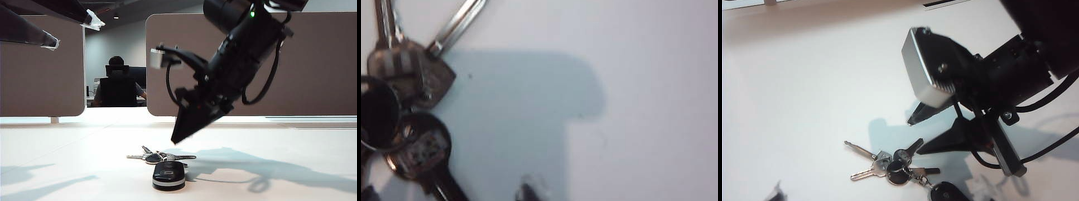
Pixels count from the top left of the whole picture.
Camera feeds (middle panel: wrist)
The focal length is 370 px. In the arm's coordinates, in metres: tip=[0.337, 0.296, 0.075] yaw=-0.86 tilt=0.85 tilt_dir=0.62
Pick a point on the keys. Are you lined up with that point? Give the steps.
Keys: pixel (405, 73)
Spot straight below the gripper: (451, 183)
Gap right in the image ≈ -0.018 m
Gap up in the image ≈ 0.036 m
Image right, in the arm's axes = (cos(yaw), sin(yaw)) = (cos(-0.86), sin(-0.86)) = (0.652, -0.758)
Image up, in the arm's axes = (-sin(yaw), cos(yaw)) = (0.758, 0.652)
Move = gap right · image right + gap up · image up = -0.018 · (0.652, -0.758) + 0.036 · (0.758, 0.652) = (0.016, 0.037) m
Goal = tip + move = (0.337, 0.296) + (0.016, 0.037) = (0.353, 0.333) m
Length of the move = √(0.016² + 0.037²) = 0.040 m
Lined up (within 0.02 m)? 0.040 ≥ 0.02, so no
